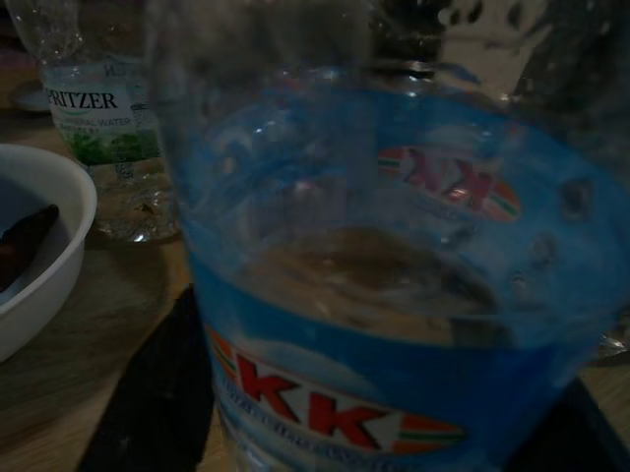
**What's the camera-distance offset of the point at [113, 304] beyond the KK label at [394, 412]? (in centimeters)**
Approximately 14.3 cm

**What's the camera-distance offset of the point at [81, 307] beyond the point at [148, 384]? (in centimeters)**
Approximately 13.1 cm

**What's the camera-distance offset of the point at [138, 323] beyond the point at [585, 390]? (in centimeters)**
Approximately 12.8 cm

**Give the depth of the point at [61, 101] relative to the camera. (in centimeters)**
Approximately 19.1 cm

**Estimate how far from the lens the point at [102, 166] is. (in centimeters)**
Approximately 20.7 cm

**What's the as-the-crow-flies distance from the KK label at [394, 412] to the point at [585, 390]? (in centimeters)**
Approximately 3.3 cm

